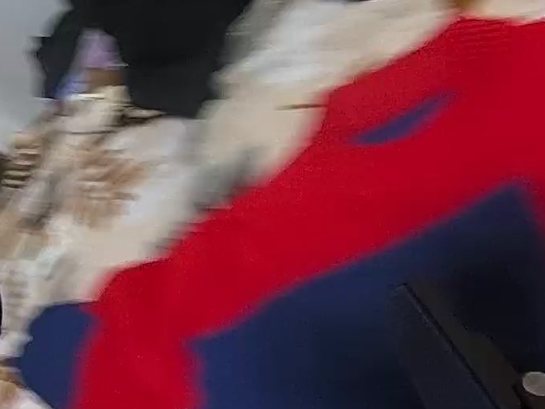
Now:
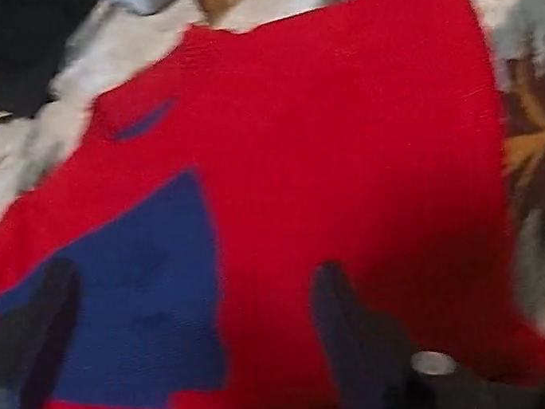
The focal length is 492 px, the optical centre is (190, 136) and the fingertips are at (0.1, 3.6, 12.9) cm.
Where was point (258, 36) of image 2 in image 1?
out of view
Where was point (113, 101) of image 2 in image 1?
[352, 98]
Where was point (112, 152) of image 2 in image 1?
[361, 159]
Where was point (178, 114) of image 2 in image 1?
[455, 115]
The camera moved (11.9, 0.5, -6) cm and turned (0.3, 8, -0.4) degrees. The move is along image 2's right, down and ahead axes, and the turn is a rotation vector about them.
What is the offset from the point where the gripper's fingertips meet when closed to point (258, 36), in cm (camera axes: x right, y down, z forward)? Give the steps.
In image 1: out of view, so can't triangulate
Estimated depth ≈ 28.0 cm
Right of the camera ≈ 4.0 cm
Down from the camera ≈ -5.9 cm
From the fingertips = (right, down, depth) − fingertips = (4.0, -5.9, 28.0) − (0.1, 3.6, 12.9) = (3.9, -9.5, 15.1) cm
Between the fingers? no
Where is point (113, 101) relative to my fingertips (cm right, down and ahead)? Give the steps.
In image 1: (352, 98)
Lens distortion: small
Without the rotation = (352, 98) rotated by (-0.3, -8, 0.4) degrees = (279, 103)
Parallax in x = 279 − 113 = 166 px
Pixels from centre = 279 − 190 = 89 px
Depth = (focal length × move right − pixels from centre × move ahead) ÷ parallax = (492 × 11.9 − 89 × (-6)) ÷ 166 = (5854.8 − (-534)) ÷ 166 = 6388.8 ÷ 166 = 38.5 cm
Right of the camera = (x − centre x) × depth ÷ focal length = (113 − 190) × 38.5 ÷ 492 = -6.0 cm
Down from the camera = (y − centre y) × depth ÷ focal length = (101 − 136) × 38.5 ÷ 492 = -2.7 cm
From the fingertips = (right, down, depth) − fingertips = (-6.0, -2.7, 38.5) − (0.1, 3.6, 12.9) = (-6.1, -6.3, 25.6) cm
Between the fingers? no
